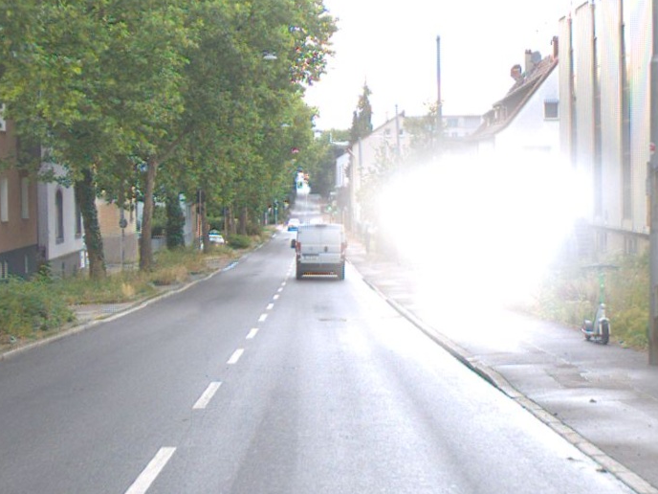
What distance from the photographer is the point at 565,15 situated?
233ft

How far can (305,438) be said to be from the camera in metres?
12.7

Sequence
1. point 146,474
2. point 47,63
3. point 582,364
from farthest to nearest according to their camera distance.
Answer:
point 47,63, point 582,364, point 146,474

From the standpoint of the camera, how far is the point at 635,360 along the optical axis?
1921cm

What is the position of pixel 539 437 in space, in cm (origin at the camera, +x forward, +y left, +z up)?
(1298, -178, -153)

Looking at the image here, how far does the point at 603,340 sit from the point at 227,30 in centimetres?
3274

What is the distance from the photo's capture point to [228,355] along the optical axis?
22.5m

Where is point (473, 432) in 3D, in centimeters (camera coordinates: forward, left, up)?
(1319, -124, -151)

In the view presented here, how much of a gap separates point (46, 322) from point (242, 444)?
53.1ft

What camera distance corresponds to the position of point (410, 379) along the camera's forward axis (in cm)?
1851

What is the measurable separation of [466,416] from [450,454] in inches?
114

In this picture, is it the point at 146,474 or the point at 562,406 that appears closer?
the point at 146,474

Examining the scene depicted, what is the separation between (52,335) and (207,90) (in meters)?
36.3

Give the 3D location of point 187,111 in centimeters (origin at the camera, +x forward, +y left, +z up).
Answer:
(5729, 520, 477)

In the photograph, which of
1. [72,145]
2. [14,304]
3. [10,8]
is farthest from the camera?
[72,145]

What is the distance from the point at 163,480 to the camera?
10.5 meters

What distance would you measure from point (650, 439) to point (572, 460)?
3.85 ft

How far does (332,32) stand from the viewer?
7152 centimetres

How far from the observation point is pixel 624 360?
19.4m

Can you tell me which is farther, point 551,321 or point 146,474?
point 551,321

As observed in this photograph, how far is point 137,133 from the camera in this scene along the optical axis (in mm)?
47572

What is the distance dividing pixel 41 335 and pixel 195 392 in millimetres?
9674
